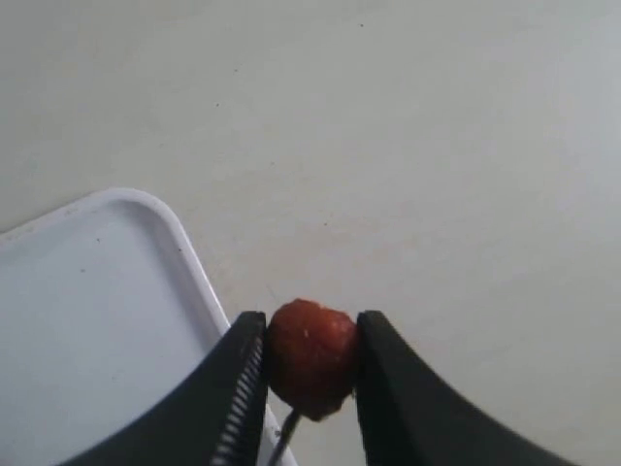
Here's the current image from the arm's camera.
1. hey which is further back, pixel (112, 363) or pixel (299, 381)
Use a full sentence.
Of pixel (112, 363) and pixel (299, 381), the camera is farther from pixel (112, 363).
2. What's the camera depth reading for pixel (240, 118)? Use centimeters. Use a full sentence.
Pixel (240, 118) appears at a camera distance of 25.2 cm.
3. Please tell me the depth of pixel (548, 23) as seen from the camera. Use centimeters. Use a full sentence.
Along the camera's viewing axis, pixel (548, 23) is 26.8 cm out.
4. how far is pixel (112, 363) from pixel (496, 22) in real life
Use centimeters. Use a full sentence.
The actual distance between pixel (496, 22) and pixel (112, 363) is close to 27.2 cm.
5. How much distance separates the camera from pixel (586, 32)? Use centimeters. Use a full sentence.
Looking through the camera, pixel (586, 32) is about 27.0 cm away.
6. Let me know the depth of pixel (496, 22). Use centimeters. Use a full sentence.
The camera's distance to pixel (496, 22) comes out to 26.5 cm.
